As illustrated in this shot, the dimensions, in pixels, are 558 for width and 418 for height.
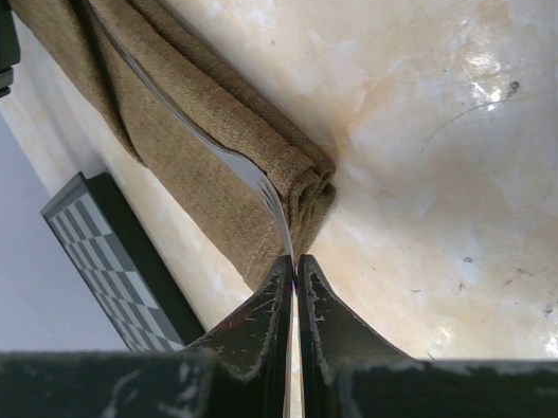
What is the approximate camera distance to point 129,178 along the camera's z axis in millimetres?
335

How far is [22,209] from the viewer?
2.111 feet

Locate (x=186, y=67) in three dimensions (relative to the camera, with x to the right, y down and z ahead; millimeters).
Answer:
(-34, -53, 173)

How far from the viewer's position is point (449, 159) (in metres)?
0.12

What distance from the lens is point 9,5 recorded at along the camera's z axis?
0.882 ft

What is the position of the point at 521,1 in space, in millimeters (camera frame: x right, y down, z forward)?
(48, -42, 87)

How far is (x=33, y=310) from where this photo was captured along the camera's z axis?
65.9 centimetres

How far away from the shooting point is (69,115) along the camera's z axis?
37.0 cm

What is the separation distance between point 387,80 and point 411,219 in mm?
45

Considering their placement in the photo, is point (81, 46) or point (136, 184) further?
point (136, 184)

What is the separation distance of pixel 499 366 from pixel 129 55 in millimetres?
202

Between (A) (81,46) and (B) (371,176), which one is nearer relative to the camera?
(B) (371,176)

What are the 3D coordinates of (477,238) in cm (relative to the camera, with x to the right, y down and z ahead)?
(5.6, 0.8, 12.6)

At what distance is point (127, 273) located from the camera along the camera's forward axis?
0.40 metres

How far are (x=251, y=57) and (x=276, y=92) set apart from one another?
0.60 inches

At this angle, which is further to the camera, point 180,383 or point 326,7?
point 326,7

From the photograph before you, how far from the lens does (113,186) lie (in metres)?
0.36

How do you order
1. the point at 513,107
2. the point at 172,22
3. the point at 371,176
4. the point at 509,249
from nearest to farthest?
the point at 513,107
the point at 509,249
the point at 371,176
the point at 172,22

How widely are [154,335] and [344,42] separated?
1.285ft

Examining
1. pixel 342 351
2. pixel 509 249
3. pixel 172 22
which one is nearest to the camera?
pixel 342 351

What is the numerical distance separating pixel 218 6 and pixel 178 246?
0.20 meters

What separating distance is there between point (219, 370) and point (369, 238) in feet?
0.43

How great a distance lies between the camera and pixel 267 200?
0.17 m
